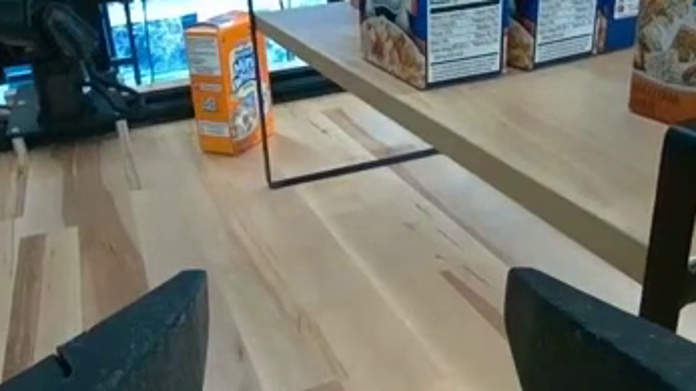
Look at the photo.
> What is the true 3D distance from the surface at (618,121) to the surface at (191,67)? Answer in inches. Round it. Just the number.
17
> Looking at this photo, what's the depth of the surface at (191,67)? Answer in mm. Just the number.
603
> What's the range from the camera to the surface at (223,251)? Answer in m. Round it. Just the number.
0.46
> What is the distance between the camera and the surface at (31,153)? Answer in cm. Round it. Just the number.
66
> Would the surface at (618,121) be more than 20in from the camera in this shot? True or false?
false
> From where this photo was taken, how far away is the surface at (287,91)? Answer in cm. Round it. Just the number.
78
